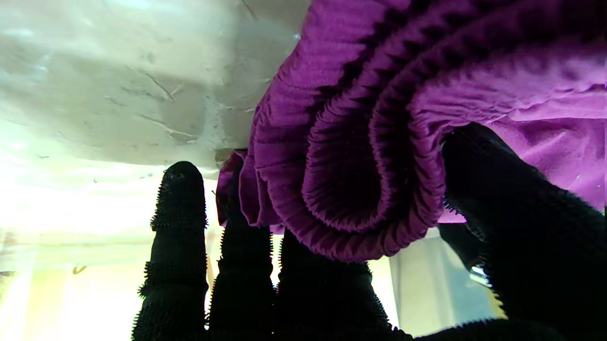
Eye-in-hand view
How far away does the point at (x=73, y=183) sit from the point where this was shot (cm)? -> about 12 centimetres
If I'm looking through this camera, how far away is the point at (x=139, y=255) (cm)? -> about 34 centimetres
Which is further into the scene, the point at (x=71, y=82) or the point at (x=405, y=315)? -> the point at (x=405, y=315)
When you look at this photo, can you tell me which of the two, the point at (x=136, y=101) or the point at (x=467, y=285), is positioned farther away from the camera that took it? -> the point at (x=467, y=285)
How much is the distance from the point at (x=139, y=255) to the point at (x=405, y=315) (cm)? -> about 54 centimetres
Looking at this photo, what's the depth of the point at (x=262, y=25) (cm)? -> about 6 centimetres
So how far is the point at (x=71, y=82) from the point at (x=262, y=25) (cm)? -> about 5 centimetres
